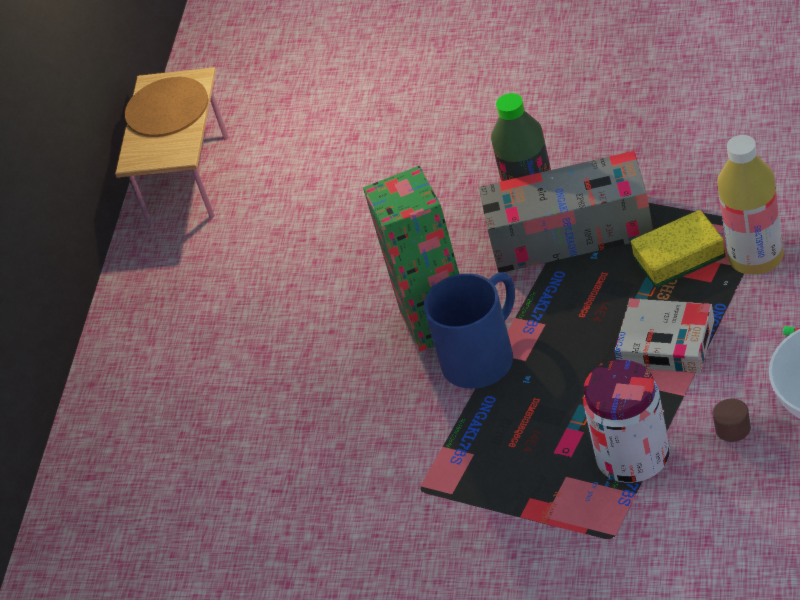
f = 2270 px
Less than 100 centimetres between the lens and the spot at (402, 595)? Answer in JSON. Answer: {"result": false}
What's the depth to the mug located at (471, 328), in centimeters? Answer in JSON. Answer: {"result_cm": 238}
Need depth of the jar located at (626, 421) from the camera. [centimeters] Answer in JSON. Answer: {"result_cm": 224}
How far off is the box located at (411, 243) from whoever took this picture, in centimeters? Answer in JSON. Answer: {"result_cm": 239}
From this vantage point, how far off is the spot at (500, 279), in centimeters? Answer in JSON. Answer: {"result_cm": 244}
So how far away from us is the cylinder located at (731, 420) in this picture, in centimeters? Answer in JSON. Answer: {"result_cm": 231}
Depth reading at the spot at (210, 526), in centimeters? Answer in JSON. Answer: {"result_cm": 239}
